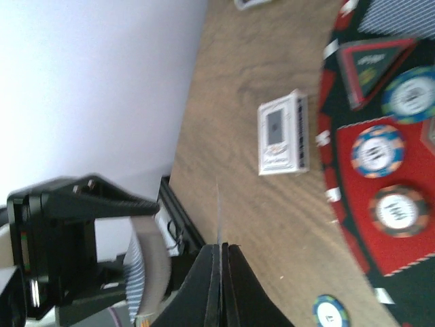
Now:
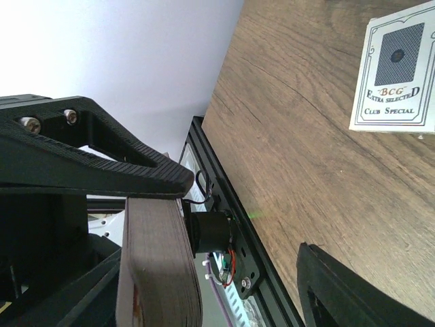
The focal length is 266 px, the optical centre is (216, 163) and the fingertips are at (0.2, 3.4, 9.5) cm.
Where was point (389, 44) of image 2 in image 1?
[270, 120]
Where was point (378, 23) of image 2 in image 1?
[263, 107]
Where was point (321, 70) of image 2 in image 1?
[243, 135]
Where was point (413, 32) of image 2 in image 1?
[279, 113]
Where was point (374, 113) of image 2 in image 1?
[270, 162]
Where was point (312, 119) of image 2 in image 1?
[242, 169]
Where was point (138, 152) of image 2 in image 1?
[130, 197]
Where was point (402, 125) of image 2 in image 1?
[283, 168]
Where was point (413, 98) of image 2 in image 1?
[286, 151]
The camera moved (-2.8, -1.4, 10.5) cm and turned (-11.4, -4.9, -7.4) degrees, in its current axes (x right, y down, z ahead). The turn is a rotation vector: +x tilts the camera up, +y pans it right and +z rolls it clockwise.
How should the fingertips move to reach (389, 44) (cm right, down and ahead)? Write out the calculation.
In image 1: (270, 120)
Lens distortion: small
With the camera's turn undone = (270, 120) rotated by (11.4, 4.9, 7.4) degrees = (307, 71)
Shift in x = 307 − 389 = -82 px
Pixels from centre = 307 − 216 = 91 px
Depth = (focal length × move right − pixels from centre × move ahead) / shift = (266 × (-2.8) − 91 × 10.5) / (-82) = (-744.8 − 955.5) / (-82) = -1700.3 / (-82) = 20.7 cm
Right of the camera ≈ 13.7 cm
Down from the camera ≈ -9.4 cm
From the fingertips = (right, down, depth) − fingertips = (13.7, -9.4, 20.7) − (0.2, 3.4, 9.5) = (13.5, -12.8, 11.2) cm
Is that point where the fingertips would close? no
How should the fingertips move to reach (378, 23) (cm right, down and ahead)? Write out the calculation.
In image 1: (263, 107)
Lens distortion: small
With the camera's turn undone = (263, 107) rotated by (11.4, 4.9, 7.4) degrees = (302, 56)
Shift in x = 302 − 378 = -76 px
Pixels from centre = 302 − 216 = 86 px
Depth = (focal length × move right − pixels from centre × move ahead) / shift = (266 × (-2.8) − 86 × 10.5) / (-76) = (-744.8 − 903) / (-76) = -1647.8 / (-76) = 21.7 cm
Right of the camera ≈ 13.4 cm
Down from the camera ≈ -11.6 cm
From the fingertips = (right, down, depth) − fingertips = (13.4, -11.6, 21.7) − (0.2, 3.4, 9.5) = (13.2, -15.0, 12.2) cm
Is that point where the fingertips would close? no
